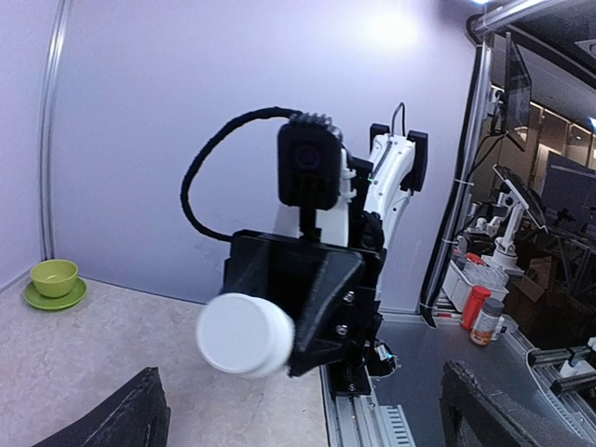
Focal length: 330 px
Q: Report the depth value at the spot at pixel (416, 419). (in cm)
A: It's 44.0 cm away.
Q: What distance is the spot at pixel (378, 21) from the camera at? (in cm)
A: Approximately 61.0 cm.
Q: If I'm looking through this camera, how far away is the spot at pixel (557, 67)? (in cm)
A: 290.6 cm.
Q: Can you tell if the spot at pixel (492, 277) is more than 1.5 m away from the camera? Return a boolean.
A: false
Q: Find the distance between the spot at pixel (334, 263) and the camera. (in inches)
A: Looks like 7.0 in.
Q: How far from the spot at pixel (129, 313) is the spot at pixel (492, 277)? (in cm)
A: The distance is about 88.6 cm.
